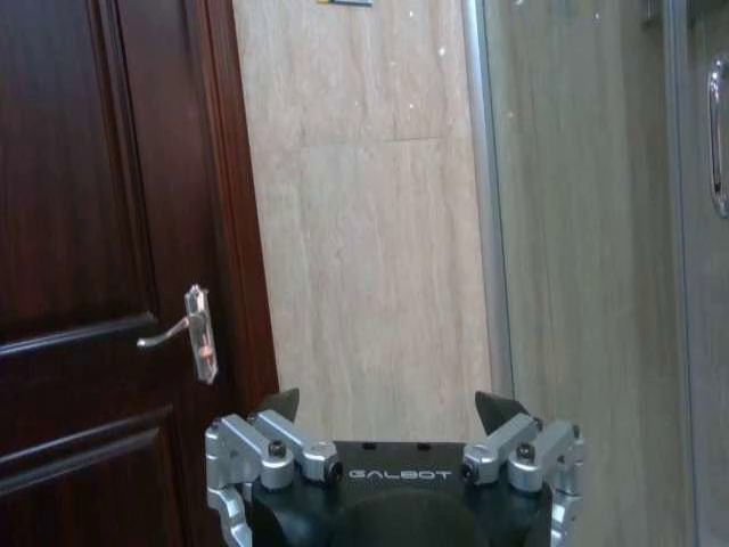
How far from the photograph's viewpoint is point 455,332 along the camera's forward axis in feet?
2.811

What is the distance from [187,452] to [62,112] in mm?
523

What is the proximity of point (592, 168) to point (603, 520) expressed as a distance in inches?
19.51

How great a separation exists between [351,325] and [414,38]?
48.5 cm

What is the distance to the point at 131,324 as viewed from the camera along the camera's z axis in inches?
27.64

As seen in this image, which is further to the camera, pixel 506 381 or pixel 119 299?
pixel 506 381

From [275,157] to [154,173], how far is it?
0.236m

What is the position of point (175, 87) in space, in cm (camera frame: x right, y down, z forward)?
(-37.5, -27.6, 71.7)

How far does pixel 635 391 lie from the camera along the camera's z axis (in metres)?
0.622

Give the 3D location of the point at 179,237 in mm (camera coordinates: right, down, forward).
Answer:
(-374, -59, 729)

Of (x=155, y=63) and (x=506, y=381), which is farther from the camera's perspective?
(x=506, y=381)

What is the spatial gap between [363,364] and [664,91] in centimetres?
60.5

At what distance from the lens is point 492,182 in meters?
0.850

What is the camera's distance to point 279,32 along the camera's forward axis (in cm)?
69.6

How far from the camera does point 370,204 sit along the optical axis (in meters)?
0.774

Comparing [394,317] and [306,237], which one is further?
[394,317]

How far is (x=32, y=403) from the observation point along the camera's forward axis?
0.649m

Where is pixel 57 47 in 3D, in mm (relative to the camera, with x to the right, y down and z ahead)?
(-547, -302, 650)

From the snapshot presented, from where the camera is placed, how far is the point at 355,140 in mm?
760

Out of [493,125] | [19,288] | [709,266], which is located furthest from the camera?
[493,125]

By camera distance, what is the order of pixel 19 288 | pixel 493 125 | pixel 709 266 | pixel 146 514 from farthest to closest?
pixel 493 125
pixel 146 514
pixel 19 288
pixel 709 266

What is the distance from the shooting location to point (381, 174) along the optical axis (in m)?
0.782

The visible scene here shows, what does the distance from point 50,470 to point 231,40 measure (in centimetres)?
65.6
